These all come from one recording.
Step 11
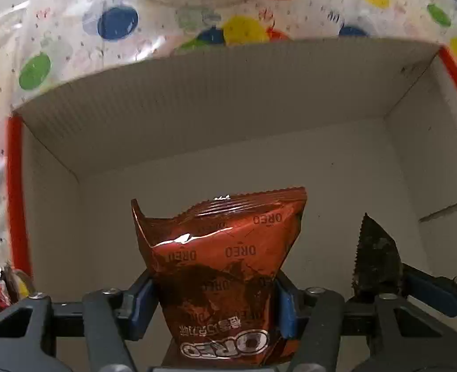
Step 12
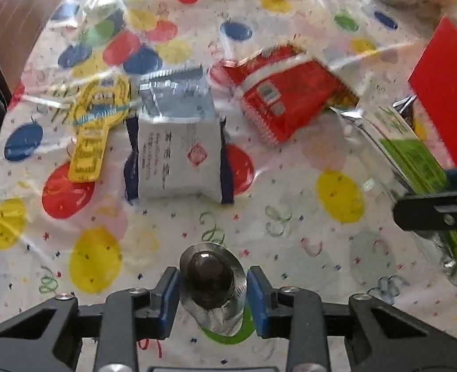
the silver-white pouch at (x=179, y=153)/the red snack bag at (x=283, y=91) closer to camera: The silver-white pouch.
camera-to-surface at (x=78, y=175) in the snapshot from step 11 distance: 9.4 in.
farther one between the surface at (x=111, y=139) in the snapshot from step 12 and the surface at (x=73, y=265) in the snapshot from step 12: The surface at (x=111, y=139) in the snapshot from step 12.
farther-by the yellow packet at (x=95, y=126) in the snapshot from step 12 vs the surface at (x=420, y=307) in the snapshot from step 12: 1.8 in.
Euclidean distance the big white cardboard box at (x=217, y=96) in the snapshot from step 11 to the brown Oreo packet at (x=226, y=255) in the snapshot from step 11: 4.4 in.
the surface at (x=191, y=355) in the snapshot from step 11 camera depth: 4.9 in.
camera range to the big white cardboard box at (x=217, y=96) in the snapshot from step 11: 7.8 in.
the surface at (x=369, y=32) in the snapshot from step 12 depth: 16.3 in.
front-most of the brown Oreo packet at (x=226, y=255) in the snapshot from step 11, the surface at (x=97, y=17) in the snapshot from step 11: The brown Oreo packet at (x=226, y=255) in the snapshot from step 11.
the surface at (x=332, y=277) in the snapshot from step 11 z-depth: 9.3 in.
